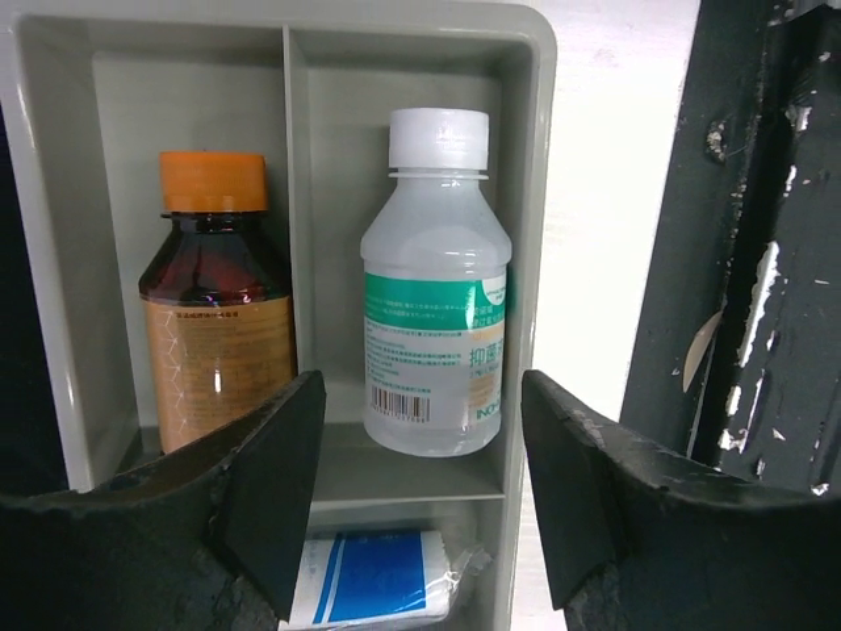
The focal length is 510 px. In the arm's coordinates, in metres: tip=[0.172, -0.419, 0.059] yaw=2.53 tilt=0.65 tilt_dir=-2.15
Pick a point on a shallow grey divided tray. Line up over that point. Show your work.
Shallow grey divided tray: at (112, 82)
Going straight down, the gripper lands at: (420, 380)
Offset right in the image ≈ -0.096 m
Offset up in the image ≈ 0.088 m
Image right, in the arm's axes = (cos(yaw), sin(yaw)) = (cos(2.53), sin(2.53)) = (-0.819, 0.574)
Image up, in the arm's axes = (-sin(yaw), cos(yaw)) = (-0.574, -0.819)
Move = offset right · image right + offset up · image up = -0.096 · (-0.819, 0.574) + 0.088 · (-0.574, -0.819) = (0.028, -0.127) m
Target = tip + move = (0.172, -0.419) + (0.028, -0.127) = (0.200, -0.546) m
Length of the move = √(0.028² + (-0.127)²) = 0.130 m
Lined up to begin with (within 0.02 m)? 0.130 ≥ 0.02, so no
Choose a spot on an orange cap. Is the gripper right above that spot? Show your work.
Orange cap: at (200, 180)
Going straight down, the gripper lands at: (420, 380)
Offset right in the image ≈ -0.057 m
Offset up in the image ≈ 0.057 m
Image right, in the arm's axes = (cos(yaw), sin(yaw)) = (cos(2.53), sin(2.53)) = (-0.819, 0.574)
Image up, in the arm's axes = (-sin(yaw), cos(yaw)) = (-0.574, -0.819)
Move = offset right · image right + offset up · image up = -0.057 · (-0.819, 0.574) + 0.057 · (-0.574, -0.819) = (0.014, -0.079) m
Target = tip + move = (0.172, -0.419) + (0.014, -0.079) = (0.186, -0.498) m
Length of the move = √(0.014² + (-0.079)²) = 0.080 m
Lined up (within 0.02 m)? 0.080 ≥ 0.02, so no
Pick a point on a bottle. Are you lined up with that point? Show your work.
Bottle: at (436, 246)
Going straight down, the gripper lands at: (420, 380)
Offset right in the image ≈ 0.005 m
Offset up in the image ≈ 0.039 m
Image right, in the arm's axes = (cos(yaw), sin(yaw)) = (cos(2.53), sin(2.53)) = (-0.819, 0.574)
Image up, in the arm's axes = (-sin(yaw), cos(yaw)) = (-0.574, -0.819)
Move = offset right · image right + offset up · image up = 0.005 · (-0.819, 0.574) + 0.039 · (-0.574, -0.819) = (-0.026, -0.029) m
Target = tip + move = (0.172, -0.419) + (-0.026, -0.029) = (0.146, -0.448) m
Length of the move = √((-0.026)² + (-0.029)²) = 0.039 m
Lined up (within 0.02 m)? 0.039 ≥ 0.02, so no
